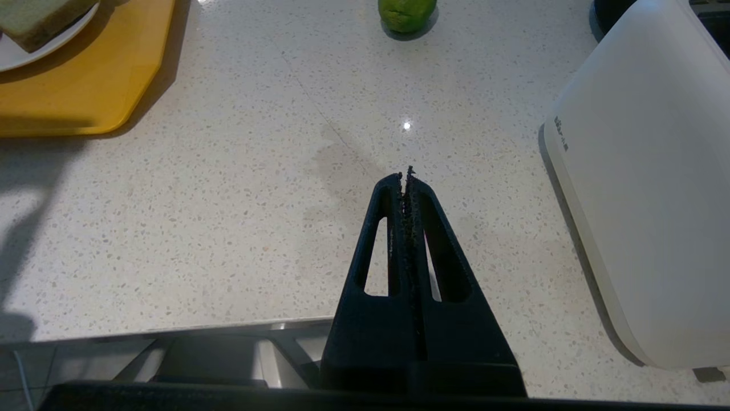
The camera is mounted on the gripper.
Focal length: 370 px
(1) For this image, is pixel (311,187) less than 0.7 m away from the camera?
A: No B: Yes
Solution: B
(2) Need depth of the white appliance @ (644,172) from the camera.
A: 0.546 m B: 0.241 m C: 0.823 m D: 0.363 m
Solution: B
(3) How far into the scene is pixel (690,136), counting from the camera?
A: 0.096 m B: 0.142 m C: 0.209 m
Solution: C
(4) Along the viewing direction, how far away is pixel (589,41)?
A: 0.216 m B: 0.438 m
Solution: B
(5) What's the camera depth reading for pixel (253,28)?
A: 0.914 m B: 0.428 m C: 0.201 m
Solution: B
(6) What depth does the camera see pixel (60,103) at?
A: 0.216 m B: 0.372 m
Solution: B
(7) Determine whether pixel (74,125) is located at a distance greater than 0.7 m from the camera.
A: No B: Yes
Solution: A
